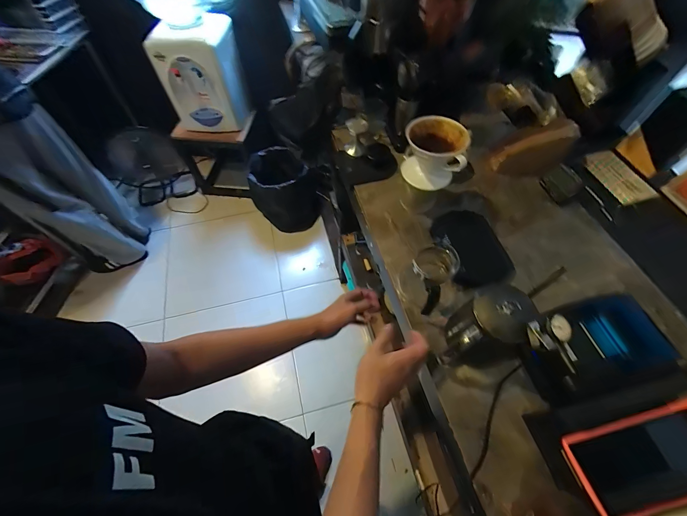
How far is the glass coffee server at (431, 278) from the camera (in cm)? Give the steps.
Edges: (449, 246), (407, 303)
Physical span ≈ 13.0 cm
Span in pixels = √((449 − 407)² + (303 − 246)²) = 71 px
Focal length ≈ 300 px
Distance = focal length × physical span / span in pixels = 300 × 13.0 / 71 = 54.9 cm
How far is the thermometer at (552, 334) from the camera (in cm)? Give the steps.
Edges: (526, 331), (572, 331)
Physical span ≈ 6.0 cm
Span in pixels = 572 − 526 = 46 px
Distance = focal length × physical span / span in pixels = 300 × 6.0 / 46 = 39.1 cm
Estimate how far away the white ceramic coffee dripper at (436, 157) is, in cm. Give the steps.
Edges: (435, 115), (435, 191)
Physical span ≈ 15.0 cm
Span in pixels = 191 − 115 = 76 px
Distance = focal length × physical span / span in pixels = 300 × 15.0 / 76 = 59.2 cm
